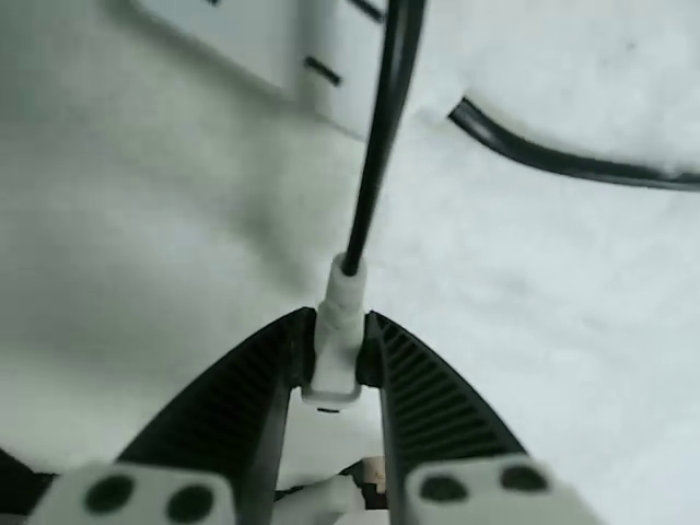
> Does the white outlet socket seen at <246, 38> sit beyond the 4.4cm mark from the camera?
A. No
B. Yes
B
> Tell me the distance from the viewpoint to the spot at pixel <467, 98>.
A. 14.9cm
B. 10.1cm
B
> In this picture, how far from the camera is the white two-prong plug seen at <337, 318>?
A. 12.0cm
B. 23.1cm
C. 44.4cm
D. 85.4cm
A
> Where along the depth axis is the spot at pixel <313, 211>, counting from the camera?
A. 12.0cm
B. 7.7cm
A
